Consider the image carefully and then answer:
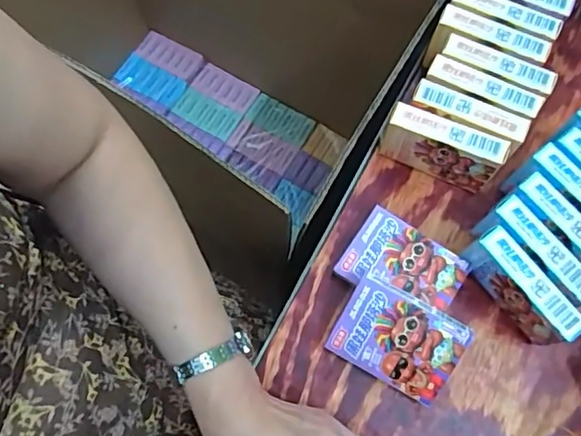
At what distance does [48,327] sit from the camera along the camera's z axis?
0.373 meters

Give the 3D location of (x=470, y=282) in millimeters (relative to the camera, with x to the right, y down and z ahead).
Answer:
(152, 54, 462)

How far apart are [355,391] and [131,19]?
3.125 feet

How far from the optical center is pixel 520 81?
0.443 meters

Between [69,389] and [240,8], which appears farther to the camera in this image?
[240,8]

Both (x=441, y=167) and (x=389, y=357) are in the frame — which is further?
(x=441, y=167)

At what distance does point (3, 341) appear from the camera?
239 mm

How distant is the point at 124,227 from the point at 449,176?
276 mm

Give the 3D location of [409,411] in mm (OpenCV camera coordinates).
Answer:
(95, 154, 436)

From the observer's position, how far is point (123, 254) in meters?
0.359

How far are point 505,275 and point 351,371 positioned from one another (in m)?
0.141

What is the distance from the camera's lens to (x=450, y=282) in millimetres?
438

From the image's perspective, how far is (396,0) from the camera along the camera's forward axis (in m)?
0.680

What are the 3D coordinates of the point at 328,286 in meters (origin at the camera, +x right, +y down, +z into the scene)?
(0.032, 0.058, 0.469)

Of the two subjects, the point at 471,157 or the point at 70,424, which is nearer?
the point at 70,424

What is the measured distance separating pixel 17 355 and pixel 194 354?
121 millimetres

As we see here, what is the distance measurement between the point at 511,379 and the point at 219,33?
804mm

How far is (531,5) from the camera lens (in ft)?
1.523

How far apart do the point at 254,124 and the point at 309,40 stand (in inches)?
10.21

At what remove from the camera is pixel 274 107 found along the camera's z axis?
109.9cm

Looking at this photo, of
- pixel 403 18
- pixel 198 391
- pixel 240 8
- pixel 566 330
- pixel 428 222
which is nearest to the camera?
pixel 198 391

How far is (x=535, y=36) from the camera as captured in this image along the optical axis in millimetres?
455

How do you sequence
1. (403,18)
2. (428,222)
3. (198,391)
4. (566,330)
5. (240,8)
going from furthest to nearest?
(240,8) → (403,18) → (428,222) → (566,330) → (198,391)
